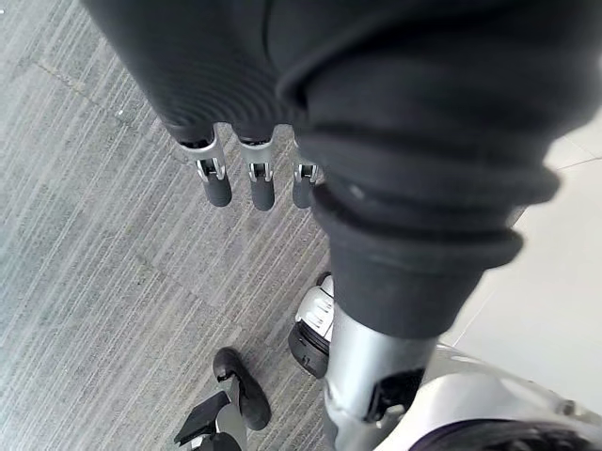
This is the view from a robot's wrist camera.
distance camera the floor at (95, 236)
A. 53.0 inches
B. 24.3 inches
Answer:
B.
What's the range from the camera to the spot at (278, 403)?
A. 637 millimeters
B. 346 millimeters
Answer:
A.
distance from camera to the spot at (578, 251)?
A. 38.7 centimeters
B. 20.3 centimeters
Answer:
A.
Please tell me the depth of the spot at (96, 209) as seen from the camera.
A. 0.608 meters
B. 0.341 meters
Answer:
A.
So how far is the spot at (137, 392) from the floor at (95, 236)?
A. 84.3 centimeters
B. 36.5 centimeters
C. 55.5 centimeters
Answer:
B.
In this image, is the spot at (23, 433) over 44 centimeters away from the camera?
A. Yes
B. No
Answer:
A.
